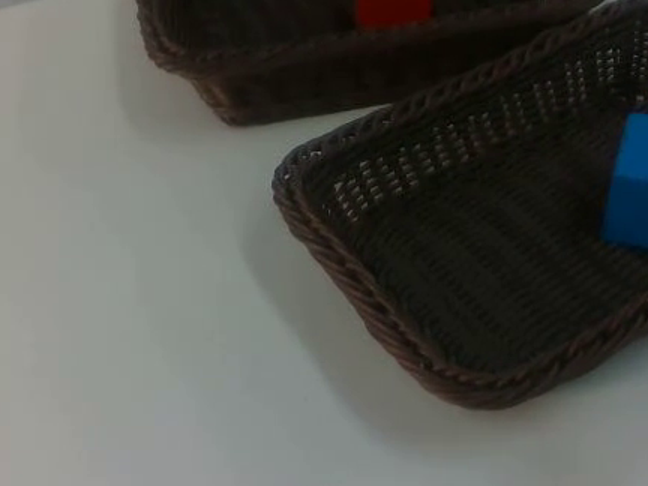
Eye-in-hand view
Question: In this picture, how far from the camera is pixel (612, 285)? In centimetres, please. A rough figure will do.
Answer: The camera is 48 centimetres from pixel (612, 285).

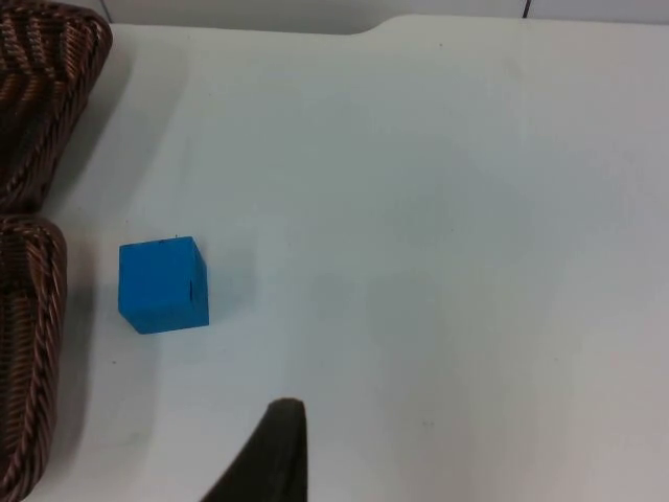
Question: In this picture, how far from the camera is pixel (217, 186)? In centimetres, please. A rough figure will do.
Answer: The camera is 52 centimetres from pixel (217, 186).

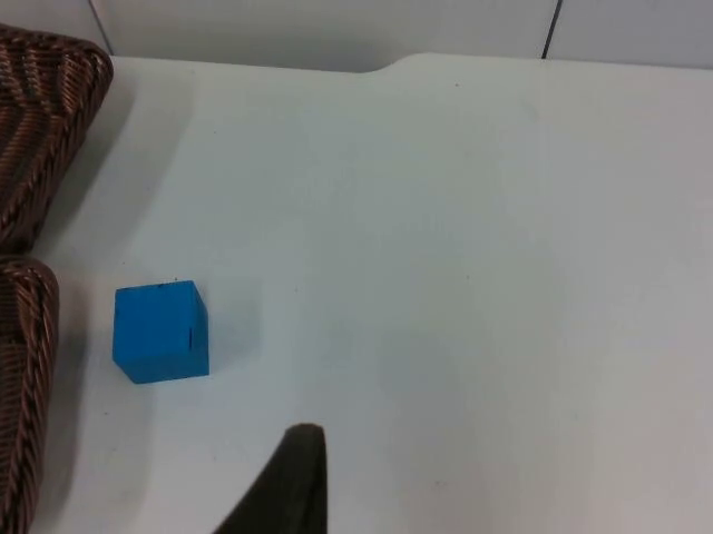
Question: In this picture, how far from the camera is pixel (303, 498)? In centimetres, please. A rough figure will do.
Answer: The camera is 9 centimetres from pixel (303, 498).

